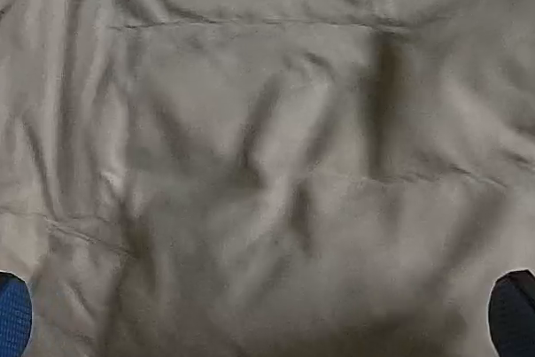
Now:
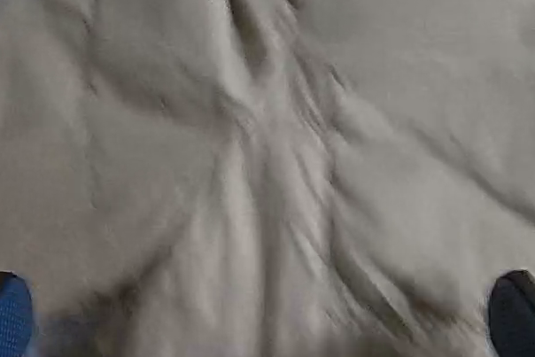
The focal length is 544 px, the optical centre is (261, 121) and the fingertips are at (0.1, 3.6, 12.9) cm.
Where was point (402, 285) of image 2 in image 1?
out of view
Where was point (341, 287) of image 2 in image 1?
[121, 6]
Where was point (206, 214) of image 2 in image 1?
out of view
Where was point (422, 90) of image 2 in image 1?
out of view
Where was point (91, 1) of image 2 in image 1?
out of view
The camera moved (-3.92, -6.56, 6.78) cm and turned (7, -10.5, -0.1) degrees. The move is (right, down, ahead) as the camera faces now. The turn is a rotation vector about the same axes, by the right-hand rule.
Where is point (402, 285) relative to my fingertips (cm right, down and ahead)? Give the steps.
In image 1: out of view, so can't triangulate
Depth by eye: about 14.0 cm
Right of the camera: about 3.8 cm
Down from the camera: about 4.5 cm
Offset = (right, down, depth) - fingertips = (3.8, 4.5, 14.0) - (0.1, 3.6, 12.9) = (3.7, 0.9, 1.1) cm
Between the fingers? maybe
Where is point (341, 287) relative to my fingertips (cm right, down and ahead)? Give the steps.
In image 1: (121, 6)
Lens distortion: small
With the camera's turn undone = (121, 6) rotated by (-7, 10.5, 0.1) degrees = (225, 76)
Disparity in y = 76 - 287 = -211 px
Pixels from centre = 76 - 121 = -45 px
Depth = (focal length * move down - pixels from centre * move ahead) / disparity = (544 * (-6.56) - (-45) * 6.78) / (-211) = (-3568.64 - (-305.1)) / (-211) = -3263.54 / (-211) = 15.5 cm
Right of the camera: about 2.4 cm
Down from the camera: about 4.9 cm
Offset = (right, down, depth) - fingertips = (2.4, 4.9, 15.5) - (0.1, 3.6, 12.9) = (2.3, 1.3, 2.6) cm
Between the fingers? no
